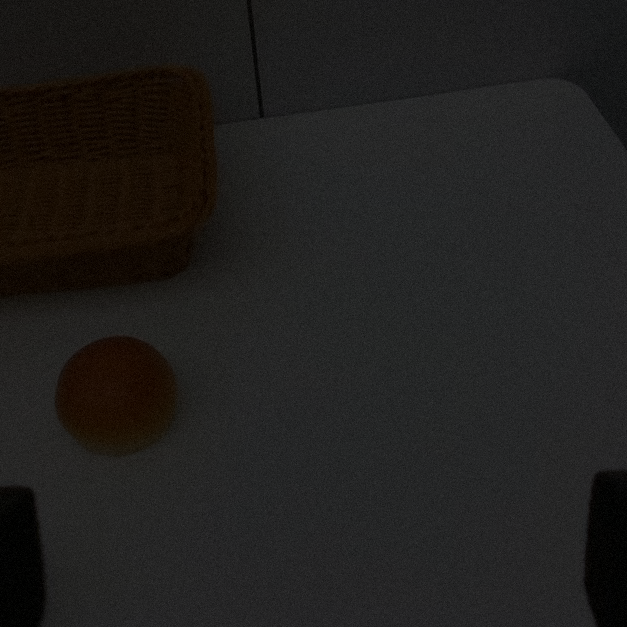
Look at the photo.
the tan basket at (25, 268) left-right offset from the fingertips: Left 7 inches
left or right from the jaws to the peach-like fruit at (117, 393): Left
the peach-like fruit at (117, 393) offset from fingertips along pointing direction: 11 inches
